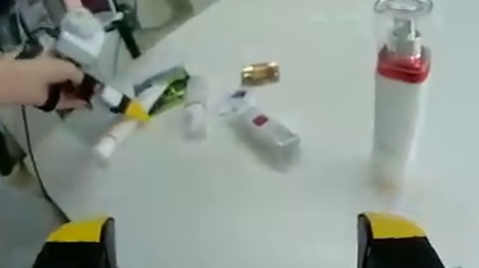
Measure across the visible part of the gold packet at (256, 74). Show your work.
True size ≈ 6.8 cm
Edge pixels: (240, 76), (279, 72)
Apparent size = √((279 − 240)² + (76 − 72)²) = 39 px
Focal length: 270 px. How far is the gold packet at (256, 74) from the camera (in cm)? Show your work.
Depth = focal length × true size ÷ apparent size = 270 × 6.8 ÷ 39 = 47.1 cm
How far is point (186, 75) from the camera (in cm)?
52.6
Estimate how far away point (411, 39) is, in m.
0.14
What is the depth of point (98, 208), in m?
0.30
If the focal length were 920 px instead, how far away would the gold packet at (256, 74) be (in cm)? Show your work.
Depth = focal length × true size ÷ apparent size = 920 × 6.8 ÷ 39 = 160.4 cm
